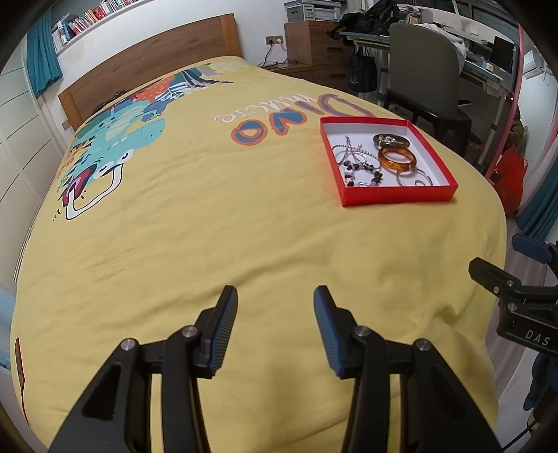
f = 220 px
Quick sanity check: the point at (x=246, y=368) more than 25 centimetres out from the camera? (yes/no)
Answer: No.
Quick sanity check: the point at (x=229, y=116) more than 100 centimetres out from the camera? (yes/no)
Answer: No.
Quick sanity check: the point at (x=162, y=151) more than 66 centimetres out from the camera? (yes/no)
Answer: No.
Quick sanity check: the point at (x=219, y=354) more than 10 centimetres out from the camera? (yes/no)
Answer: No.
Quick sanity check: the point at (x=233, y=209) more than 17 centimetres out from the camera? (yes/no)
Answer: Yes.
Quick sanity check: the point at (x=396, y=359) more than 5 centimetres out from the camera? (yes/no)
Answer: Yes.
